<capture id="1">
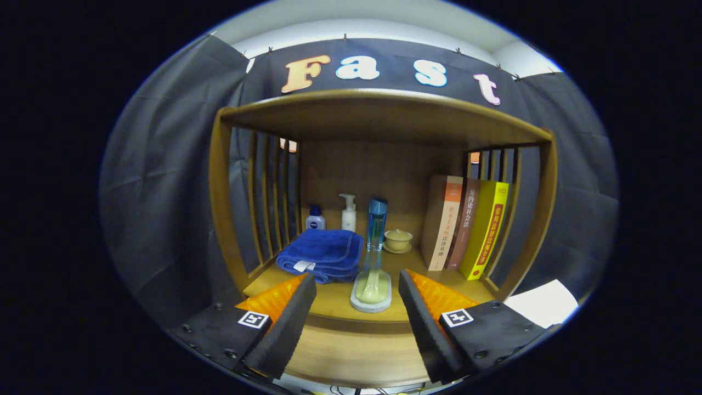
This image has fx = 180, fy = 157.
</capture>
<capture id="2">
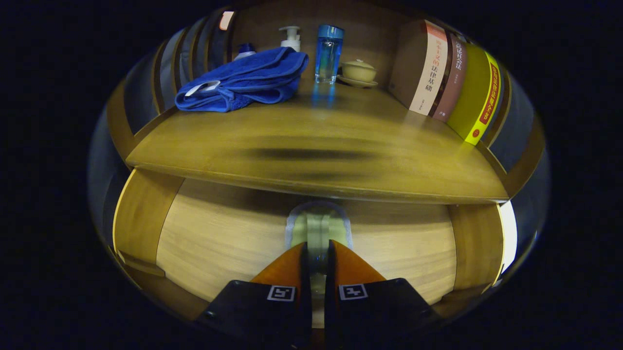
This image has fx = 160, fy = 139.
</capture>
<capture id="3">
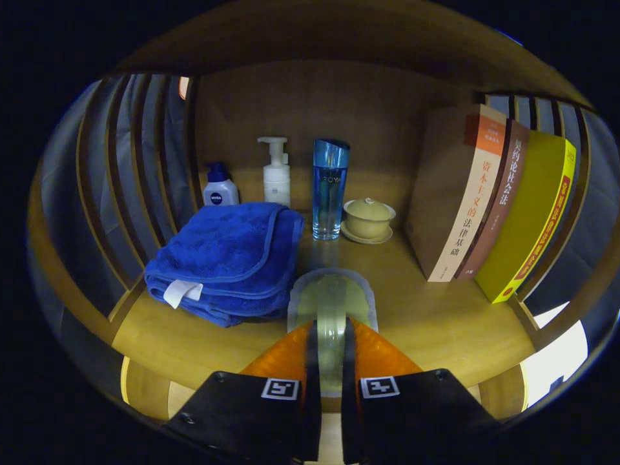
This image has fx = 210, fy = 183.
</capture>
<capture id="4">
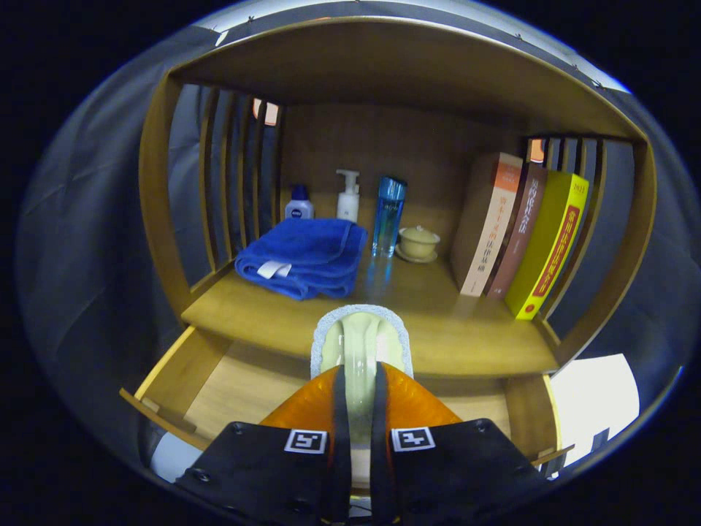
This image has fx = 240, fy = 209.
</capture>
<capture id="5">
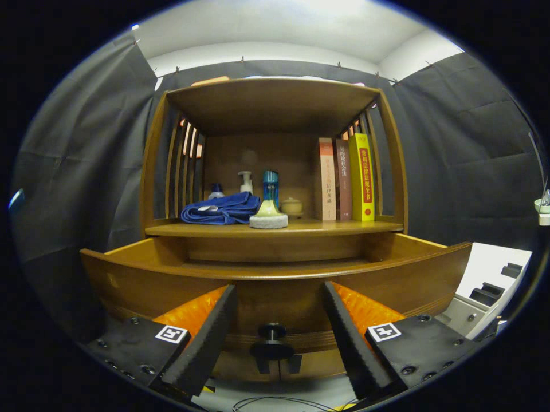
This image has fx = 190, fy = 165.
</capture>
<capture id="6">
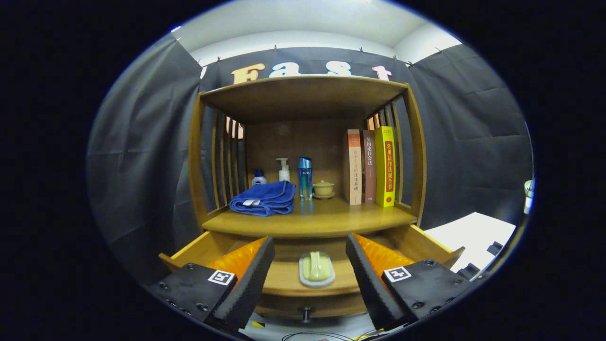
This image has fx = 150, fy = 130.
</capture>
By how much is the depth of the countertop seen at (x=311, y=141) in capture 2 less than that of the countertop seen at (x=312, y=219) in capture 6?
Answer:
27.8 centimeters
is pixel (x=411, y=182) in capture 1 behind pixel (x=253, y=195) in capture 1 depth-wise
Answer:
Yep
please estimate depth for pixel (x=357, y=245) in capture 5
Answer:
51.4 centimeters
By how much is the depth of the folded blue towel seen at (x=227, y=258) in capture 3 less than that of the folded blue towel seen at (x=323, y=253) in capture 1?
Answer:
19.0 centimeters
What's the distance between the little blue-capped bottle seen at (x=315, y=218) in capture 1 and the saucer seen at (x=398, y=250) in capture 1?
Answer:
29.3 centimeters
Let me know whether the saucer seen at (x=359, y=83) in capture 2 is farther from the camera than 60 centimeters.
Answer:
Nope
